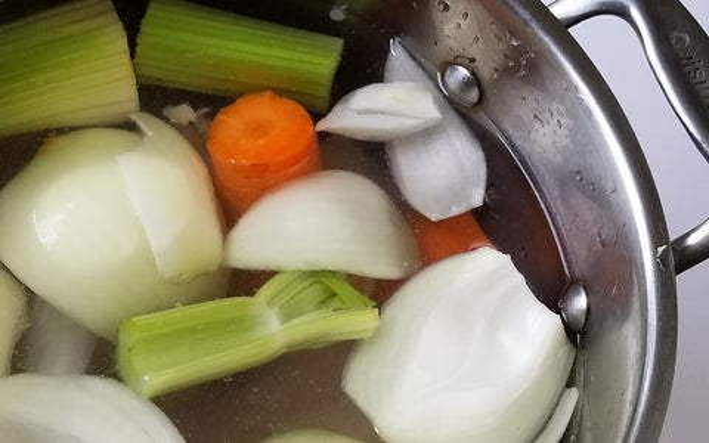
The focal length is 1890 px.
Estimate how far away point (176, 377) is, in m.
0.530
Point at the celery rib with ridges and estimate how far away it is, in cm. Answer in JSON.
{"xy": [240, 330], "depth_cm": 54.1}
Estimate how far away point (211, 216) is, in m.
0.561
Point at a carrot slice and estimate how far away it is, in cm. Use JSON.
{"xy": [259, 148], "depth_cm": 57.0}
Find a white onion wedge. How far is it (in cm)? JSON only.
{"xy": [325, 229], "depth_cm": 56.0}
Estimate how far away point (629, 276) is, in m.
0.534
